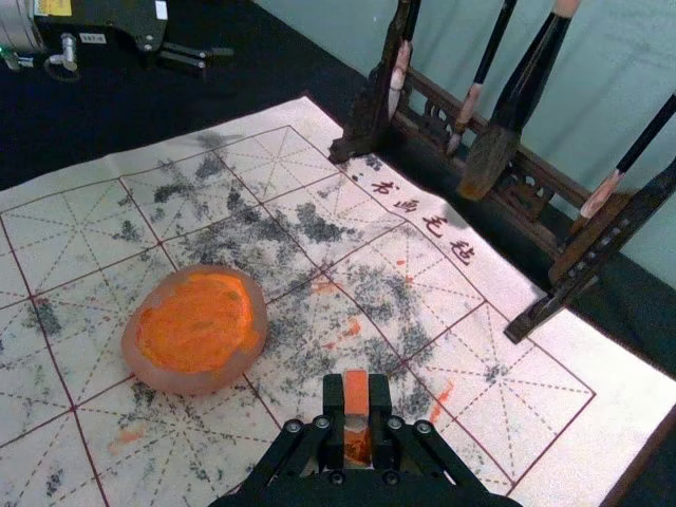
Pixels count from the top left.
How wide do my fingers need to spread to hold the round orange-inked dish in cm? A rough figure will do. 10
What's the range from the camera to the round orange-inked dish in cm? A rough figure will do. 28
